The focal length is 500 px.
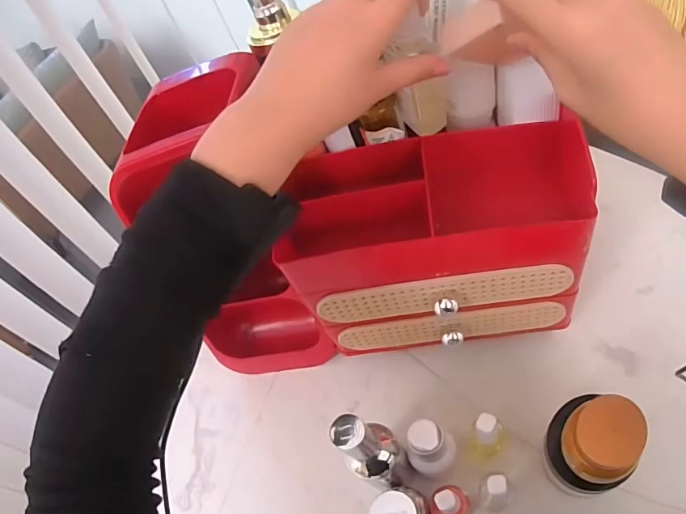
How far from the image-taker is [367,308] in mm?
381

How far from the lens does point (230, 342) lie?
506mm

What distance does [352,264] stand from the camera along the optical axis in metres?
0.357

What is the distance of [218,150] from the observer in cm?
23.8

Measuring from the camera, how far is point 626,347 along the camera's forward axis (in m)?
0.408

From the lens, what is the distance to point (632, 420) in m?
0.280

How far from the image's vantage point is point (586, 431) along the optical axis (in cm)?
27.9

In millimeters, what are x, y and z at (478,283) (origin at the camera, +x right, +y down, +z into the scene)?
(99, 18, 355)

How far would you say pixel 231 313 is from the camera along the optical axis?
0.511 m

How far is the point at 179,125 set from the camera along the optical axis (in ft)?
1.185

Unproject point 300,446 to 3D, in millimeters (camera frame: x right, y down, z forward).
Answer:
(-44, 178, 449)

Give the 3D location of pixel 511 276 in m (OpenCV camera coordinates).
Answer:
(0.123, 0.012, 0.349)
